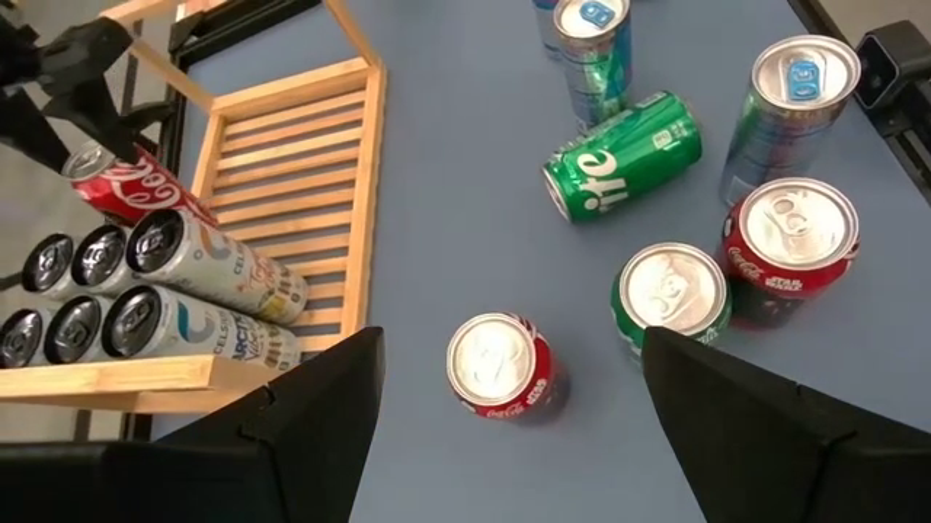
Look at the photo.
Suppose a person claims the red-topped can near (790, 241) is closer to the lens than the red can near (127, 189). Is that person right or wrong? right
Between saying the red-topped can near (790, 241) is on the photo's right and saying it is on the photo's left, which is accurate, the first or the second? the first
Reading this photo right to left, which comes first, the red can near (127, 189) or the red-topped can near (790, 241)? the red-topped can
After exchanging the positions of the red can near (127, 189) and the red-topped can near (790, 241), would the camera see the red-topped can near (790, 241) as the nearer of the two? no
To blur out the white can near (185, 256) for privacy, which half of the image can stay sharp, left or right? right
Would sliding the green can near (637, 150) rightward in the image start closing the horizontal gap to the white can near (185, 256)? no
